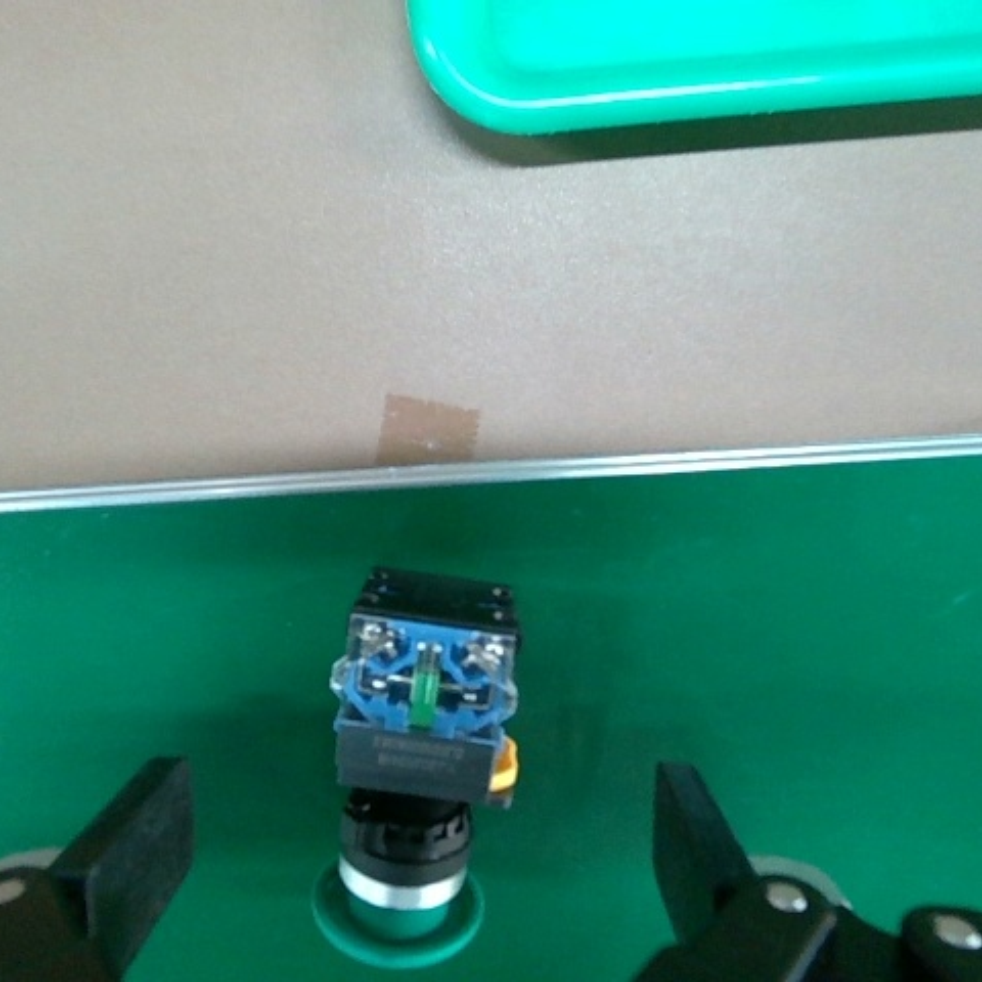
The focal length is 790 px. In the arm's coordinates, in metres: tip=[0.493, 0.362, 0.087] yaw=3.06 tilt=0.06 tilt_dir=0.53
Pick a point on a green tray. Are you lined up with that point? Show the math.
Green tray: at (520, 66)
Where the gripper would land: (429, 782)
Error right in the image ≈ 0.020 m
Error up in the image ≈ 0.169 m
Image right, in the arm's axes = (cos(yaw), sin(yaw)) = (cos(3.06), sin(3.06)) = (-0.997, 0.082)
Image up, in the arm's axes = (-sin(yaw), cos(yaw)) = (-0.082, -0.997)
Move = error right × image right + error up × image up = 0.020 × (-0.997, 0.082) + 0.169 × (-0.082, -0.997) = (-0.034, -0.167) m
Target = tip + move = (0.493, 0.362) + (-0.034, -0.167) = (0.459, 0.195) m
Distance to move = √((-0.034)² + (-0.167)²) = 0.170 m
Lined up (within 0.02 m)? 0.170 ≥ 0.02, so no
